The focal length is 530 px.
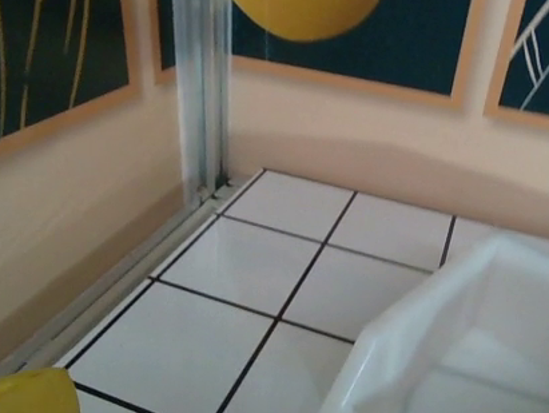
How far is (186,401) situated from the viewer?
31.2 cm

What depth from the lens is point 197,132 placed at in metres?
0.541

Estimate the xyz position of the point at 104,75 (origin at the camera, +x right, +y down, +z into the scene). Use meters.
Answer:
(-0.130, -0.101, 0.421)

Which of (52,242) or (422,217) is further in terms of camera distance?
(422,217)

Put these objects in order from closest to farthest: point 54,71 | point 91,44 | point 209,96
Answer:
point 54,71 → point 91,44 → point 209,96

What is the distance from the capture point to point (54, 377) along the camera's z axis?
93 mm

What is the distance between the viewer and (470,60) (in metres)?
0.434

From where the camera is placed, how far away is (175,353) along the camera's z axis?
0.344 meters

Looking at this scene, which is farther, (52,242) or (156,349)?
(52,242)

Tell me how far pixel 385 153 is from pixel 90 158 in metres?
0.262

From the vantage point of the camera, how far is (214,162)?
1.852ft

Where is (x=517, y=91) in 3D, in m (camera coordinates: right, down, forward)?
(0.207, -0.098, 0.429)

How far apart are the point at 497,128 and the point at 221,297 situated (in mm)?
278

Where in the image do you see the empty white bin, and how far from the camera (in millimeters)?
(505, 372), 333 millimeters

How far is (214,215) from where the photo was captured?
0.483 metres

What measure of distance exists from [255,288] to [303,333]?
0.057m

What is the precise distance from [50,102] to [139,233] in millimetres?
165

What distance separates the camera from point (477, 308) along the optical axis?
358 millimetres
